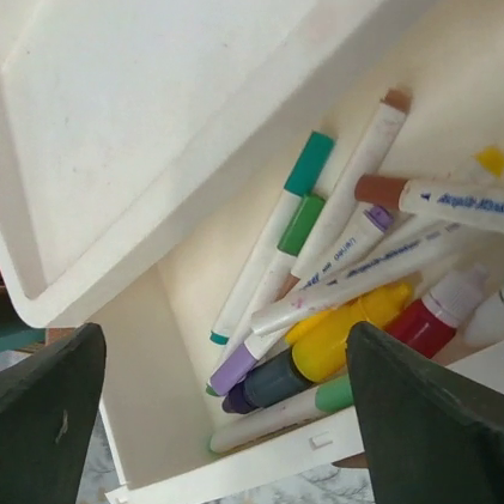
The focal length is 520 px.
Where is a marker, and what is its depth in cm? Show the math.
Position in the image: (298, 186)
Edge pixels: (218, 344), (324, 136)
Apparent size = sqrt((324 - 218)^2 + (344 - 136)^2) = 233 px
Real size ≈ 12.0 cm
Distance from the camera = focal length * real size / apparent size = 520 * 12.0 / 233 = 26.8 cm
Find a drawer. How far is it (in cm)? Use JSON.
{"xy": [467, 38], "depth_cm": 20.2}
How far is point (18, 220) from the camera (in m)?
0.284
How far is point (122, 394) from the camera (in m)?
0.268
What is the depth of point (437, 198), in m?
0.189
